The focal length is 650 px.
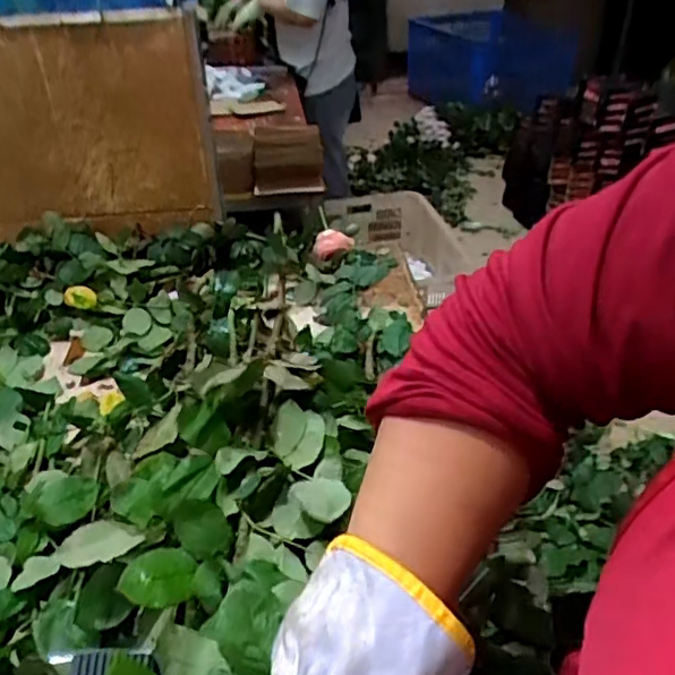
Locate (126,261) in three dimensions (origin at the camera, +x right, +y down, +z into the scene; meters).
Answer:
(-0.314, -0.114, 0.961)

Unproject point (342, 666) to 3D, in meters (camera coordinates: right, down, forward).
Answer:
(0.002, 0.138, 0.271)

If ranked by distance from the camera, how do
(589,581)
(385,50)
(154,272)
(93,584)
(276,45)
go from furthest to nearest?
(385,50), (276,45), (589,581), (154,272), (93,584)

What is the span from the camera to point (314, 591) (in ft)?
1.00

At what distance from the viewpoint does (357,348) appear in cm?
71.0

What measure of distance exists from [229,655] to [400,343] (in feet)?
1.49

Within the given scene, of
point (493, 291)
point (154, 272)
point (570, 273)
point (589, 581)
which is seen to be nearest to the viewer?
point (570, 273)

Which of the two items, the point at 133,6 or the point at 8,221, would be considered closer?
the point at 133,6

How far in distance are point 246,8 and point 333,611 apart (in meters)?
1.78

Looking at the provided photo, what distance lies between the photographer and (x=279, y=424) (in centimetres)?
50.3

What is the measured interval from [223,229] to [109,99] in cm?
23.9

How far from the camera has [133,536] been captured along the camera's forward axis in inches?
16.92

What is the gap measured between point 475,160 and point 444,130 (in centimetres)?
18.4

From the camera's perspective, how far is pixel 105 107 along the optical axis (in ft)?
2.92

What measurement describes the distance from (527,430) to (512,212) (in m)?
2.36

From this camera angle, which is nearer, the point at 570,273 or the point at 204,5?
the point at 570,273

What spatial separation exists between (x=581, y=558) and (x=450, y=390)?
107.3 cm

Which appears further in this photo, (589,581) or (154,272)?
(589,581)

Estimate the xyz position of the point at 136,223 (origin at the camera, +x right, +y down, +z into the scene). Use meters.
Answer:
(-0.314, -0.178, 1.008)

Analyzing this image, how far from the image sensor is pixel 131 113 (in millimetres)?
903

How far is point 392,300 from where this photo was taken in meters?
0.96

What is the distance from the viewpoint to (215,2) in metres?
1.96

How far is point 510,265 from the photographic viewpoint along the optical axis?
0.32m
